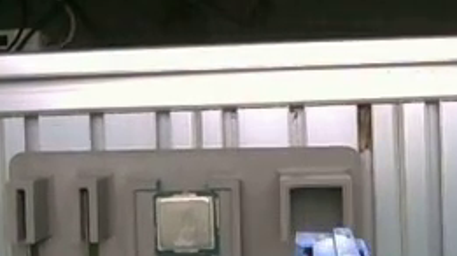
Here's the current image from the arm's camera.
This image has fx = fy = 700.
**The square silver chip at (184,216) width?**
34 mm

